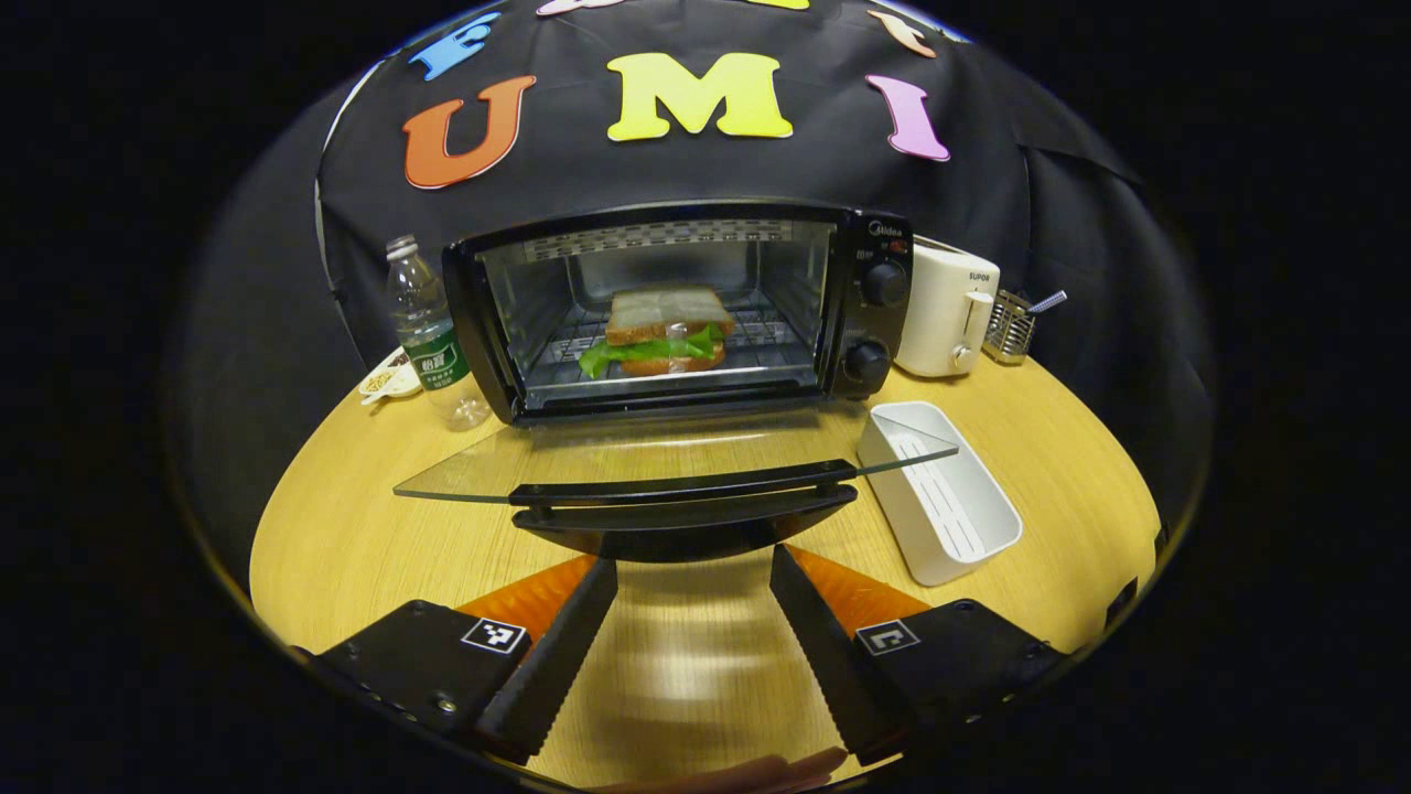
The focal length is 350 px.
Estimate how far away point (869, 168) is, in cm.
46.3
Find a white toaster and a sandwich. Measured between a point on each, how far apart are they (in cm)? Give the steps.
White toaster: pixel (952, 277), depth ≈ 24.3 cm
Sandwich: pixel (668, 321), depth ≈ 25.3 cm
Gap across the image ≈ 26.3 cm
Depth gap = 25.3 - 24.3 = 1.0 cm
Total distance = sqrt(gap across the image^2 + depth gap^2) = sqrt(26.3^2 + 1.0^2) = 26.3 cm
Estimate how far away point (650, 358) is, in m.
0.252
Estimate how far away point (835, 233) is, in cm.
19.2
